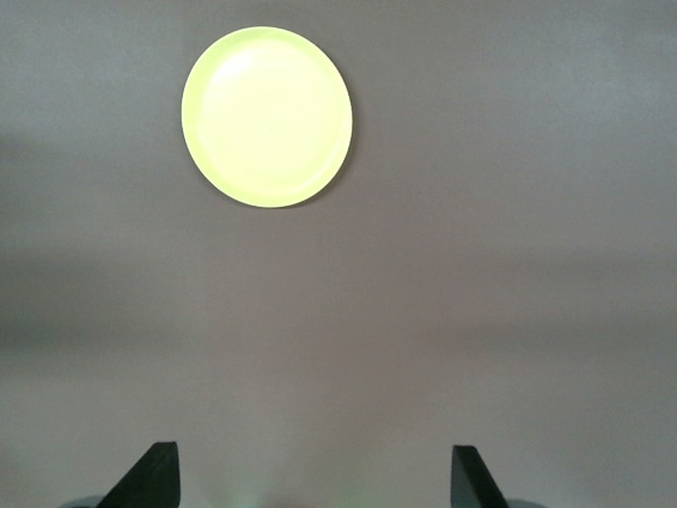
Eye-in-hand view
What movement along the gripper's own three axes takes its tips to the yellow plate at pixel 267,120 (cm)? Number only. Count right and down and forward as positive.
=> -7.9, -20.5, 37.5
